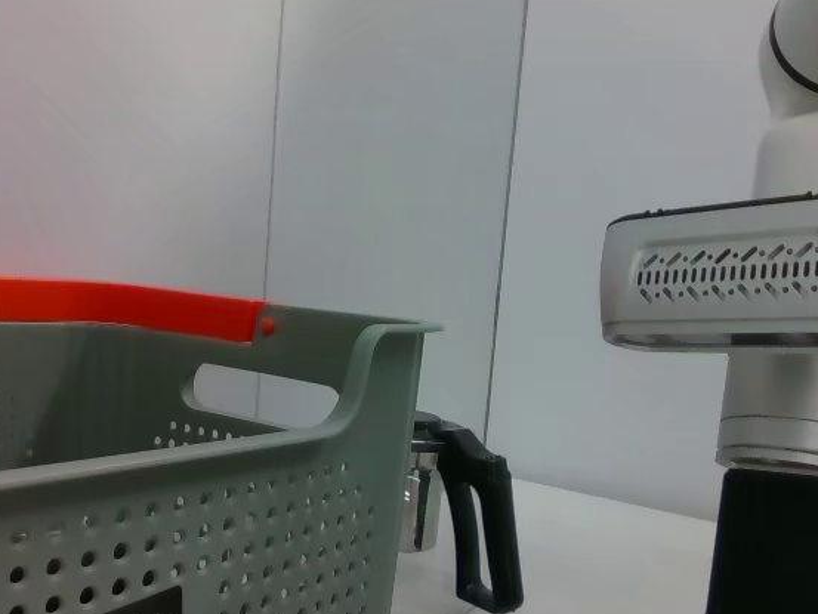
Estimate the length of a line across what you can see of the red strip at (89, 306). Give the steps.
Actual size ≈ 2.3 cm
Opposite edges: (88, 321), (91, 281)
Apparent size = √((91 − 88)² + (321 − 281)²) = 40 px
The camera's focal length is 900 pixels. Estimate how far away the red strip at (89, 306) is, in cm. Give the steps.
Distance from the camera = focal length × actual size ÷ apparent size = 900 × 2.3 ÷ 40 = 51.8 cm
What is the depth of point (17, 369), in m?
0.490
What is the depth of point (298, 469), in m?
0.313
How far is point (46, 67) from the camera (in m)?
0.503
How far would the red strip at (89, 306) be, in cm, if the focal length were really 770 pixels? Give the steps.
Distance from the camera = focal length × actual size ÷ apparent size = 770 × 2.3 ÷ 40 = 44.3 cm
